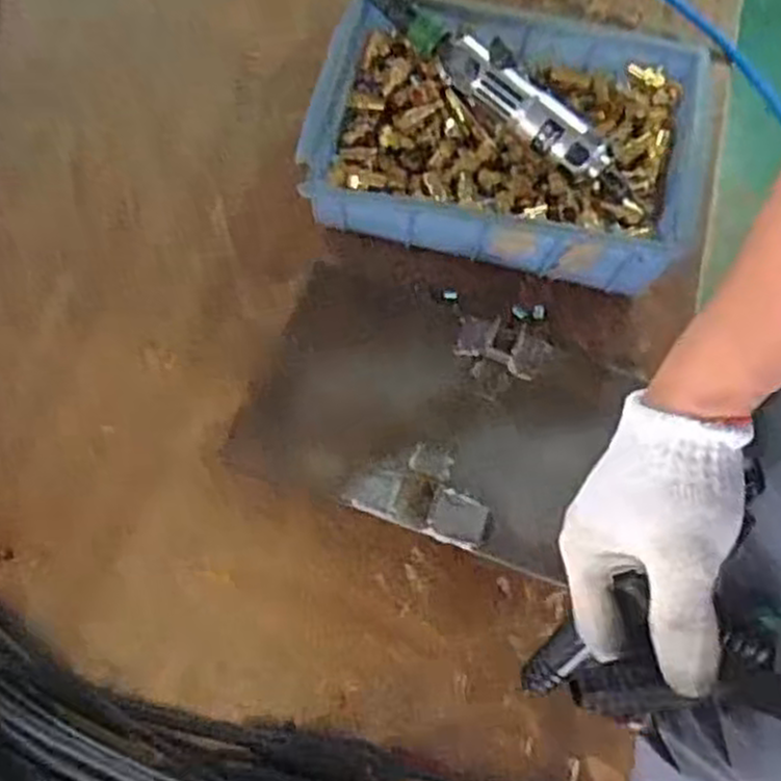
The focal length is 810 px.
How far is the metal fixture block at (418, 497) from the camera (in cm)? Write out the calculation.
Edge pixels: (356, 479), (488, 531)
Real size ≈ 10.2 cm
Apparent size = √((488 - 356)² + (531 - 479)²) = 142 px
Distance = focal length · real size / apparent size = 810 · 10.2 / 142 = 58.2 cm
